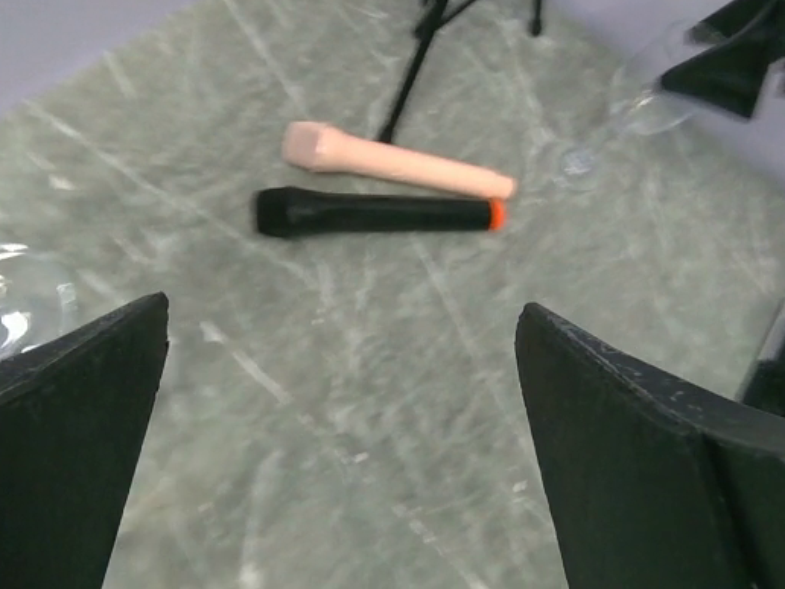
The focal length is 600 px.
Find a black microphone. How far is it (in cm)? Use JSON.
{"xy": [291, 212], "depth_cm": 52.1}
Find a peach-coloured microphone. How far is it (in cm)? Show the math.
Location: (314, 146)
Edges: (283, 141), (513, 180)
Size in pixels = √((513 - 283)² + (180 - 141)²) = 233 px
Physical size ≈ 23.6 cm
Depth = focal length · physical size / size in pixels = 600 · 23.6 / 233 = 60.8 cm
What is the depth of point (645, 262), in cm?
64.2
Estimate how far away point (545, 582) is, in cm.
49.0
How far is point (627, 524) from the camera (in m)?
0.085
